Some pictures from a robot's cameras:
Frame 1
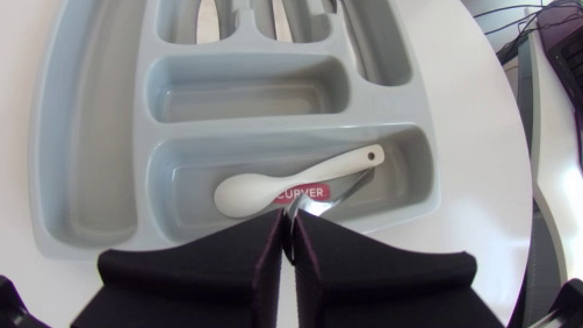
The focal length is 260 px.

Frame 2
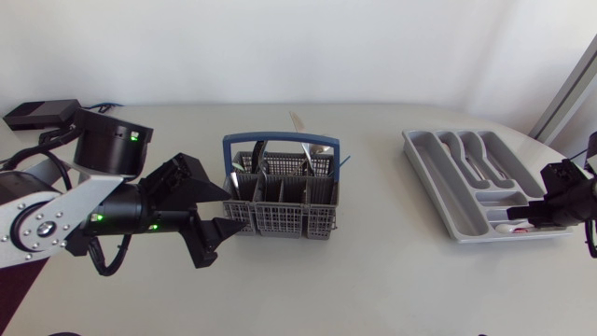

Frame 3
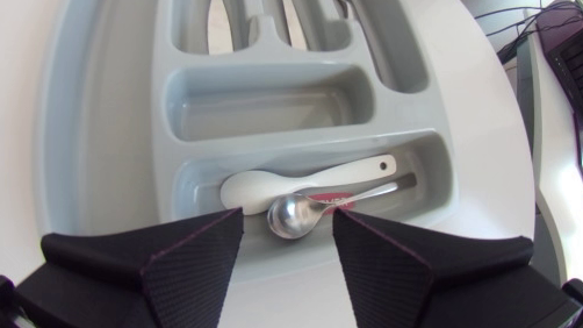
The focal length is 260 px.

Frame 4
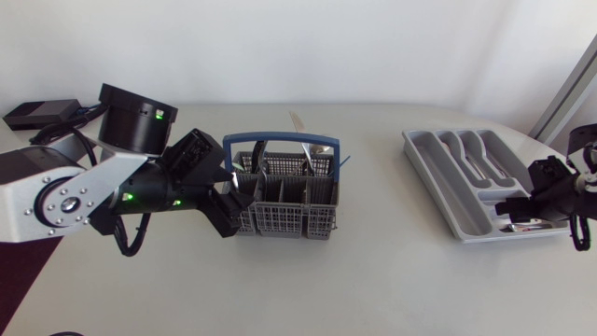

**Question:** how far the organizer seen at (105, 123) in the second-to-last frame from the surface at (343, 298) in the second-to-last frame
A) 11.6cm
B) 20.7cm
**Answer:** B)

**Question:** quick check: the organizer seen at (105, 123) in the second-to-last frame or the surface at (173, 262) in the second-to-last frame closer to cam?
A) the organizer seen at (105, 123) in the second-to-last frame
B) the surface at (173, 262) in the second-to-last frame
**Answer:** B)

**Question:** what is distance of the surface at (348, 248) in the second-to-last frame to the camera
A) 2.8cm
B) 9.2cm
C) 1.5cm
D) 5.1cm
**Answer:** B)

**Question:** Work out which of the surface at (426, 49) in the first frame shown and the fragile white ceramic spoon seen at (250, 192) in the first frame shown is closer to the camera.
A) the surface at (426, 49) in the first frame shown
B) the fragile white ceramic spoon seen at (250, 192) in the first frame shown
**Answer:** B)

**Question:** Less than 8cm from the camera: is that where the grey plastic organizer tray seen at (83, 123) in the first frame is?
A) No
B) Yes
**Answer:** A)

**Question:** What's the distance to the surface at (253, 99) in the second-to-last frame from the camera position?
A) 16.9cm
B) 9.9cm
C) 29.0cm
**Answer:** A)

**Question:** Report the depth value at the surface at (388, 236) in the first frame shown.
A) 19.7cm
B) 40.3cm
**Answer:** A)

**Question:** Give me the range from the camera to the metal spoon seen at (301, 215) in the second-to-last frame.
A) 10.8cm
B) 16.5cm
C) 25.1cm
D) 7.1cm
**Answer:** B)

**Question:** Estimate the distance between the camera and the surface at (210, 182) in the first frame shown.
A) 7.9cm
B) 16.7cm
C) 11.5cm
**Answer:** B)

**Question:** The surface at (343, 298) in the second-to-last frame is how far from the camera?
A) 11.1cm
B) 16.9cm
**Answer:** B)

